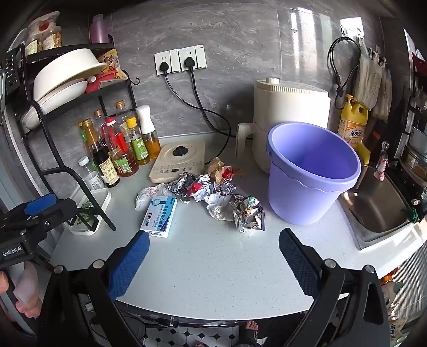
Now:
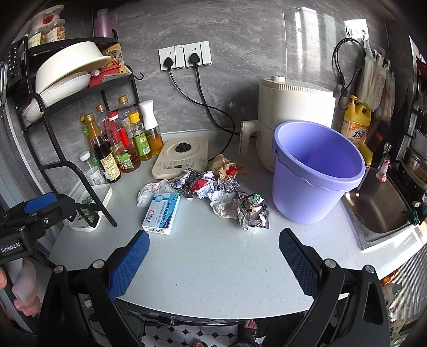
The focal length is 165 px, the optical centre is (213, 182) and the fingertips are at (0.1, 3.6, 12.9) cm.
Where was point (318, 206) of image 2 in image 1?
[314, 207]
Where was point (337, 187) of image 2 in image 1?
[332, 188]
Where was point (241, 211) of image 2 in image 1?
[236, 214]
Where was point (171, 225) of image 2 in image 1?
[168, 228]
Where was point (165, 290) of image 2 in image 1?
[163, 291]
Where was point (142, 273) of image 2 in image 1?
[141, 274]
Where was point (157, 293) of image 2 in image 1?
[155, 294]
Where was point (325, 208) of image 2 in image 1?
[321, 209]
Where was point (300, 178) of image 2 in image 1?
[295, 180]
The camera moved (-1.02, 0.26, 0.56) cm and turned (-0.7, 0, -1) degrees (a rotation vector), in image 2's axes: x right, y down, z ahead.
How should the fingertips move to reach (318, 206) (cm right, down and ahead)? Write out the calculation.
Match in image 1: (314, 207)
Lens distortion: too large to triangulate
Depth ≈ 27.1 cm
Right of the camera ≈ 20.5 cm
Down from the camera ≈ 4.7 cm
From the fingertips = (right, down, depth) - fingertips = (20.5, 4.7, 27.1) - (0.1, 3.6, 12.9) = (20.4, 1.1, 14.2) cm
Between the fingers? no
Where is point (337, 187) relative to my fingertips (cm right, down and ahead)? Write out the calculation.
Match in image 1: (332, 188)
Lens distortion: too large to triangulate
Depth ≈ 20.6 cm
Right of the camera ≈ 19.6 cm
Down from the camera ≈ 0.8 cm
From the fingertips = (right, down, depth) - fingertips = (19.6, 0.8, 20.6) - (0.1, 3.6, 12.9) = (19.5, -2.8, 7.7) cm
Between the fingers? no
